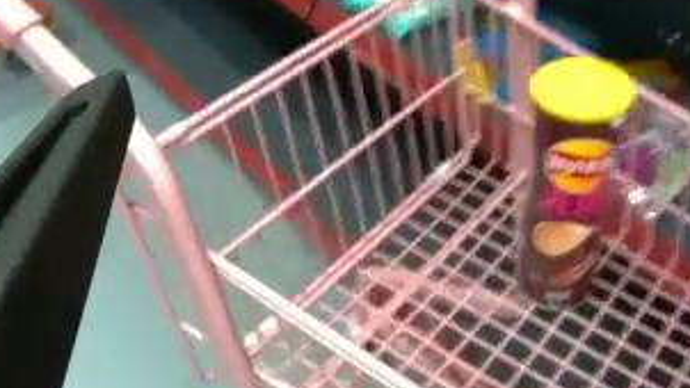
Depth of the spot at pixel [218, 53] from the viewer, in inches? It's about 62.2 inches away.
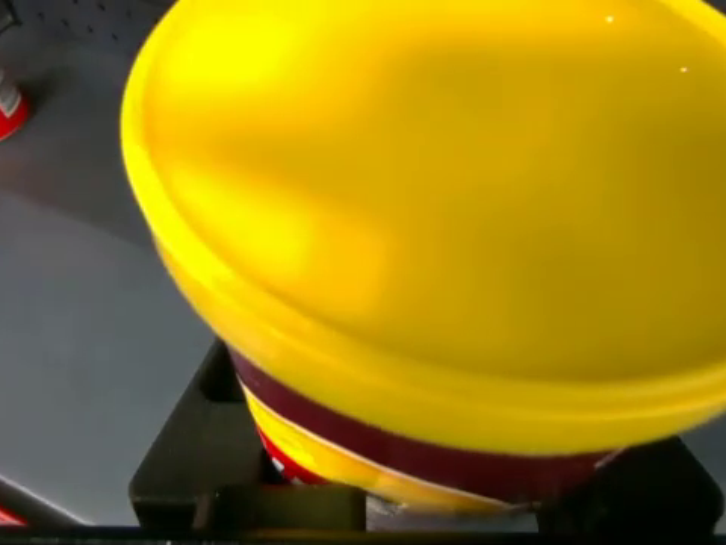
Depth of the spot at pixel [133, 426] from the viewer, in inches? It's about 9.1 inches away.
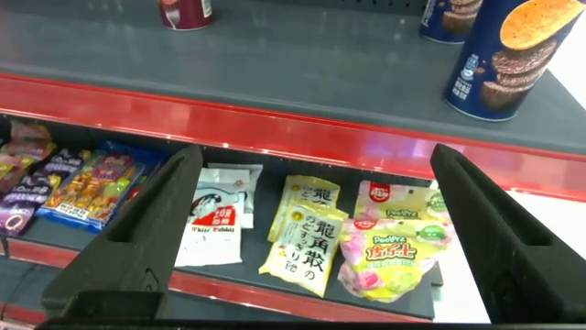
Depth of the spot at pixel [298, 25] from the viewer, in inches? It's about 16.0 inches away.
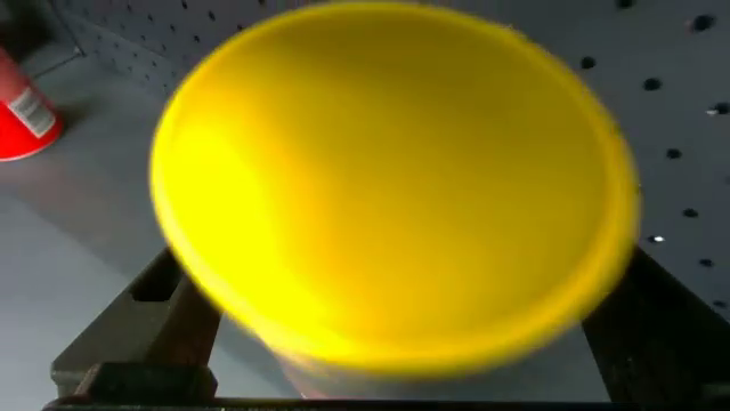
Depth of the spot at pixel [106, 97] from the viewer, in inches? It's about 14.4 inches away.
